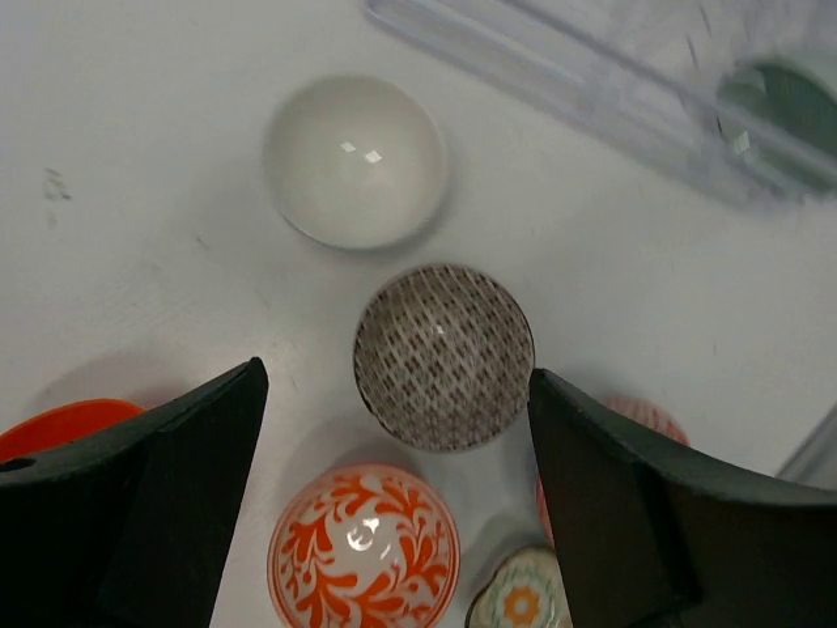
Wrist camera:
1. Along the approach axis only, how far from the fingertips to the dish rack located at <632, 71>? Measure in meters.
0.362 m
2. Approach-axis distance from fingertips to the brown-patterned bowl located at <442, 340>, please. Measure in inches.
5.1 in
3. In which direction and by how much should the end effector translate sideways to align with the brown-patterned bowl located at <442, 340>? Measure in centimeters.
Right: 2.2 cm
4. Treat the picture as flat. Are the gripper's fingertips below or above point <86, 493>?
Above
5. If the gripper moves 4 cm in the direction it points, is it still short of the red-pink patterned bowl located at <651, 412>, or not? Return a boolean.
True
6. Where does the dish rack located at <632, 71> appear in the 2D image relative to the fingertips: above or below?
Above
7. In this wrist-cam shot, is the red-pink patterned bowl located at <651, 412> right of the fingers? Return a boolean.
True
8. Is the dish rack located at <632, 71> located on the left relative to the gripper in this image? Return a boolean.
False
